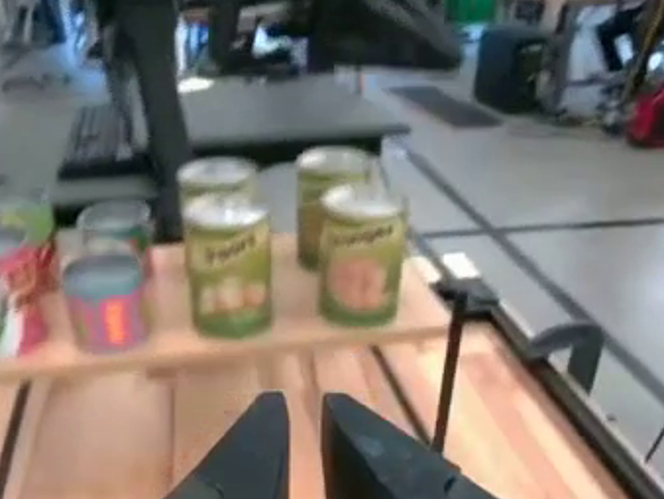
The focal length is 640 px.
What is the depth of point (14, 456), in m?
0.607
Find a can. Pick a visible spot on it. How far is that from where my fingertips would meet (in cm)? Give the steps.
Where the fingertips would meet: pixel (312, 417), depth: about 10.9 cm
Can: pixel (226, 217), depth: about 46.6 cm
Forward = object depth - fingertip depth = 46.6 - 10.9 = 35.7 cm
Right of the fingertips: about -2.8 cm
Down from the fingertips: about -8.4 cm
Total distance = sqrt(forward^2 + right^2 + down^2) = sqrt(35.7^2 + (-2.8)^2 + (-8.4)^2) = 36.8 cm
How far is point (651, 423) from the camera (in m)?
1.853
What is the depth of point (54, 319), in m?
0.539
